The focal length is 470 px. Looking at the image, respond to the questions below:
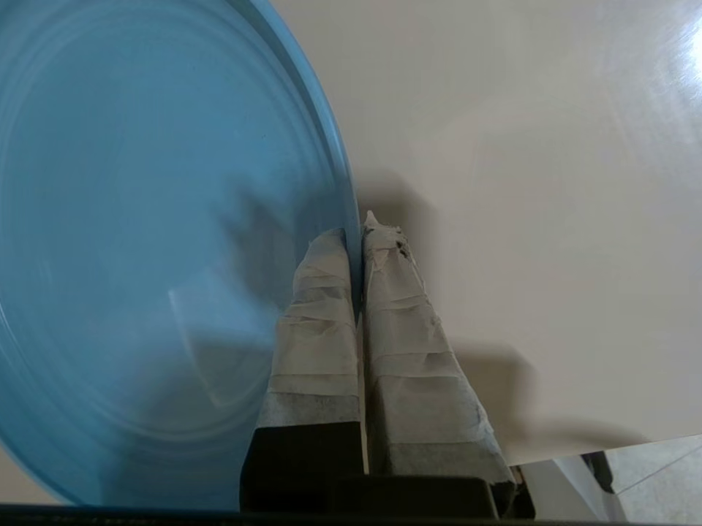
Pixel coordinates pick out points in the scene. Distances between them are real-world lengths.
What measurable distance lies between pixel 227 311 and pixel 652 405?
140mm

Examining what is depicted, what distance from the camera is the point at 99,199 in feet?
0.593

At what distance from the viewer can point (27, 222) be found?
0.188 meters

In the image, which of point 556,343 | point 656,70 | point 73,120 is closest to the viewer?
point 656,70

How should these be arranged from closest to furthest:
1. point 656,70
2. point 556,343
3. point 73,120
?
point 656,70
point 556,343
point 73,120

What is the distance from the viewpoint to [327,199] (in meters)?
0.148

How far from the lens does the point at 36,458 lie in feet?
0.589

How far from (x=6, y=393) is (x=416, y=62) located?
0.674 feet

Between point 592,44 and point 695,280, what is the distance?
69 mm

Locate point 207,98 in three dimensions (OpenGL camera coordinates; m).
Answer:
(-0.049, 0.056, -0.156)

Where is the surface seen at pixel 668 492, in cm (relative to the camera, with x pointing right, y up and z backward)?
(64.4, -46.9, -99.5)

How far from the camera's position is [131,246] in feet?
0.597

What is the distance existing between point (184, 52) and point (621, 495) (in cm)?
120.3

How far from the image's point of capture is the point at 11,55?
0.167 metres

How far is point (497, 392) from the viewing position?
0.515ft

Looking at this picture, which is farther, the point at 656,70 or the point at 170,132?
the point at 170,132

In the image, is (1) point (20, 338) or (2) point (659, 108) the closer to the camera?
(2) point (659, 108)

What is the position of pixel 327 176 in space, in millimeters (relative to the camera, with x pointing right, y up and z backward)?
(-8, 27, -147)

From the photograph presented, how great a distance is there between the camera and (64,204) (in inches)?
7.28

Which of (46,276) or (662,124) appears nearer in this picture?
(662,124)

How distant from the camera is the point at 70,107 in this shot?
17.2 cm

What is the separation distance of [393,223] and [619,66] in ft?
0.243

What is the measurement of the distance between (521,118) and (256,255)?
9.5cm
